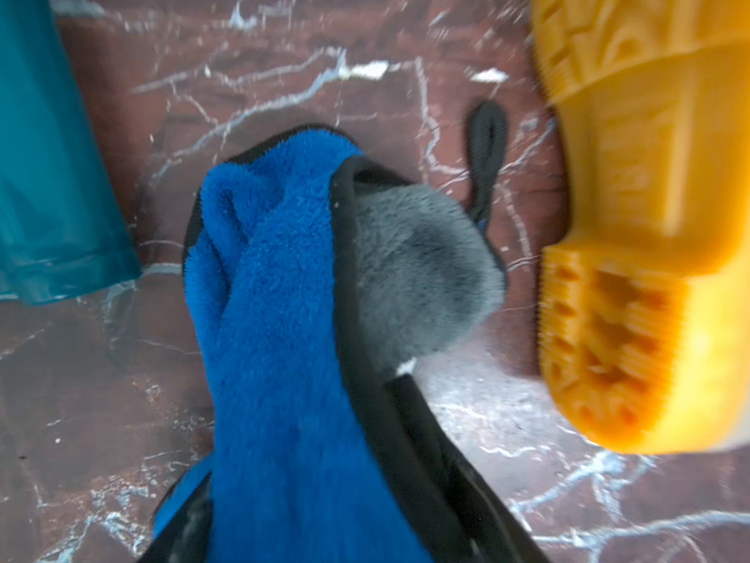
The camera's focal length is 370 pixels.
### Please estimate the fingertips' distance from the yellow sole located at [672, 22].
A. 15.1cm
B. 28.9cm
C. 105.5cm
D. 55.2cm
A. 15.1cm

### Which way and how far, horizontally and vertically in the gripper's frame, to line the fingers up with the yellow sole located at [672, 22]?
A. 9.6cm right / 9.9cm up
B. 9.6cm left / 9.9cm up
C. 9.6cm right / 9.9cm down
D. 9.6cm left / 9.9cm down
A. 9.6cm right / 9.9cm up

